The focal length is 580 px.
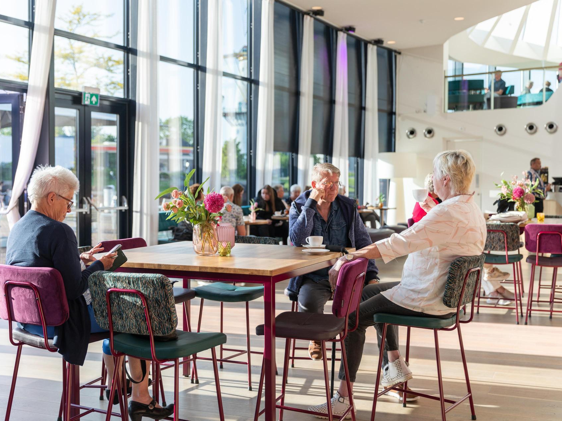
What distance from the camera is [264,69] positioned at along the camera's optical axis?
10020 mm

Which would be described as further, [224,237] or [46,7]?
[46,7]

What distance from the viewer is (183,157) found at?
28.4ft

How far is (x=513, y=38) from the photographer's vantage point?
15771mm

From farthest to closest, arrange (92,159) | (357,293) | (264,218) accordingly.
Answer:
(264,218), (92,159), (357,293)

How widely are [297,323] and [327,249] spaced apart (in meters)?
0.65

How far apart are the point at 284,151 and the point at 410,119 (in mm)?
5471

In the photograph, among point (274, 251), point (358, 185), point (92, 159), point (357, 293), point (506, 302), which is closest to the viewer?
point (357, 293)

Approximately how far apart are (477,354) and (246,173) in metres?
6.44

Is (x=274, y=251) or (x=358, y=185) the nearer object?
(x=274, y=251)

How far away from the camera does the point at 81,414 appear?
2.86 m

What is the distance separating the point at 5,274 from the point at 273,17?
8.56 m

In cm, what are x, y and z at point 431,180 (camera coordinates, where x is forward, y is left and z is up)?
(460, -118, 23)

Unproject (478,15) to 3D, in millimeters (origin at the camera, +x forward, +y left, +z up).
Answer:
(11776, -3974, 3932)

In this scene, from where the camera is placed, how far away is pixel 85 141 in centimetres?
724

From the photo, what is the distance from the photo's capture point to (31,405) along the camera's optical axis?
3253 millimetres

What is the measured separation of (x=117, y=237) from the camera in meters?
7.75

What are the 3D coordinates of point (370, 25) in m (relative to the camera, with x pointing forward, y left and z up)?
(12.51, -1.91, 3.97)

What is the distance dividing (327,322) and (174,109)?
6.26 meters

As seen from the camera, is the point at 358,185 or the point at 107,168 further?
the point at 358,185

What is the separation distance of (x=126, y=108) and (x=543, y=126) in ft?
32.3

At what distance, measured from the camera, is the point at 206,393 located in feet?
11.4

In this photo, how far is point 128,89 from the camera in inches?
306
